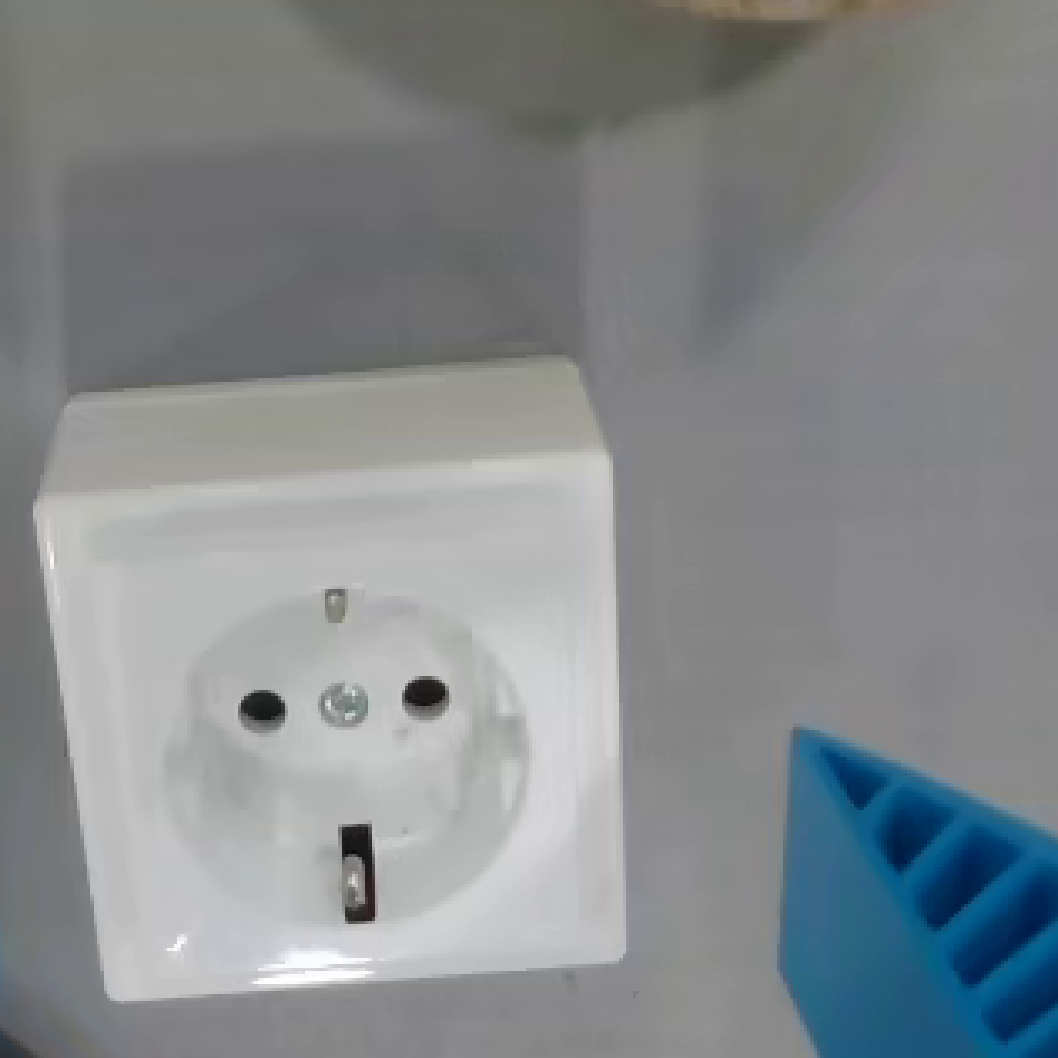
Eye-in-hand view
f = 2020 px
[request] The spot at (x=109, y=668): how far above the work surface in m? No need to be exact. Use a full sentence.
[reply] Measured up from the work surface, the spot at (x=109, y=668) is at 0.05 m.
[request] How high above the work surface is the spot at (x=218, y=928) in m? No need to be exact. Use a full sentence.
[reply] The spot at (x=218, y=928) is 0.05 m above the work surface.
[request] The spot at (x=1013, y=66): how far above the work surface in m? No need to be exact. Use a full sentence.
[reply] The spot at (x=1013, y=66) is 0.00 m above the work surface.
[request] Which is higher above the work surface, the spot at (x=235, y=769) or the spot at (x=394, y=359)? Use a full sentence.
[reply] Of the spot at (x=235, y=769) and the spot at (x=394, y=359), the spot at (x=235, y=769) is higher.
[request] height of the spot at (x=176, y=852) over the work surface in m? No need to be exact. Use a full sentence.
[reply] The spot at (x=176, y=852) is 0.05 m above the work surface.
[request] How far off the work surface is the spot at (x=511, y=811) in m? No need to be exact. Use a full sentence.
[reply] The spot at (x=511, y=811) is 0.05 m above the work surface.
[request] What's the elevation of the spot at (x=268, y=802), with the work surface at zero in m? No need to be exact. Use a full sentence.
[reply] The spot at (x=268, y=802) is 0.04 m above the work surface.
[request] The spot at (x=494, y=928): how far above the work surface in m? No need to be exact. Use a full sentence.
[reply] Relative to the work surface, the height of the spot at (x=494, y=928) is 0.05 m.
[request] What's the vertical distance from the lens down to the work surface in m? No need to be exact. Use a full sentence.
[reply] The lens's height over the work surface is 0.25 m.
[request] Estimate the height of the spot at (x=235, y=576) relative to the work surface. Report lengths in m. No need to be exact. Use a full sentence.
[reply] Measured up from the work surface, the spot at (x=235, y=576) is at 0.05 m.
